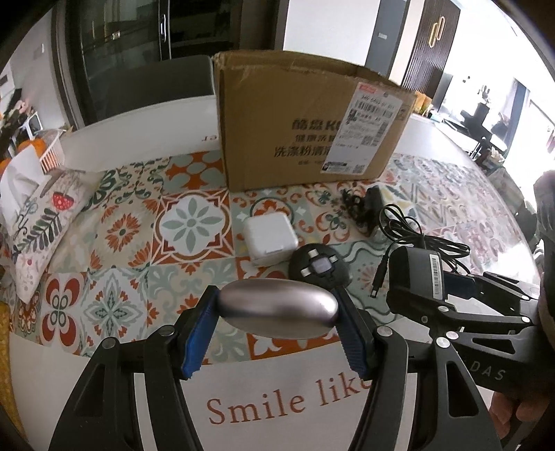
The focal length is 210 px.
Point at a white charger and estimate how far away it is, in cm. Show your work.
Location: (270, 237)
Edge pixels: (263, 214), (278, 262)
Apparent size = sqrt((278 - 263)^2 + (262 - 214)^2) = 50 px
True size ≈ 4.9 cm
Distance from the camera = focal length * true size / apparent size = 210 * 4.9 / 50 = 20.6 cm
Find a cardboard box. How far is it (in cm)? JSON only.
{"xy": [282, 104], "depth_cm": 17.0}
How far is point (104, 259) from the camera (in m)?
0.190
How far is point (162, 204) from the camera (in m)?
0.241
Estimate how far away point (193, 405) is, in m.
0.128
